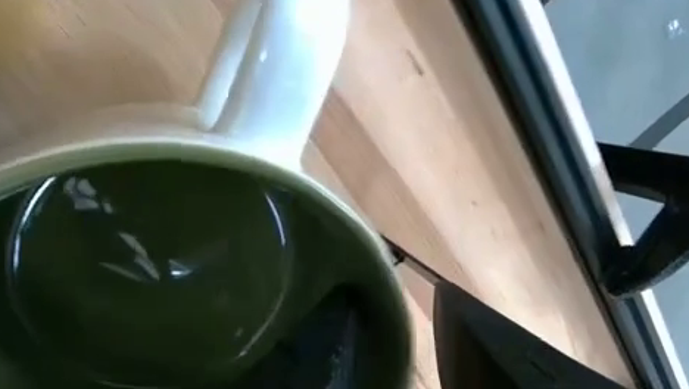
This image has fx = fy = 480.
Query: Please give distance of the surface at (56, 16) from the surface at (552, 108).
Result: 22 centimetres
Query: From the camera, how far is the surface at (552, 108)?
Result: 25 centimetres
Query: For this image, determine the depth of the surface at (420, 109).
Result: 24 centimetres
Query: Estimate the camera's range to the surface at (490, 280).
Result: 27 centimetres
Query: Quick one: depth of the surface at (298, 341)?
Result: 7 centimetres
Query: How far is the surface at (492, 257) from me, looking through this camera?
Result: 27 centimetres
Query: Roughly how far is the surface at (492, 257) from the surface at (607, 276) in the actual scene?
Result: 8 centimetres
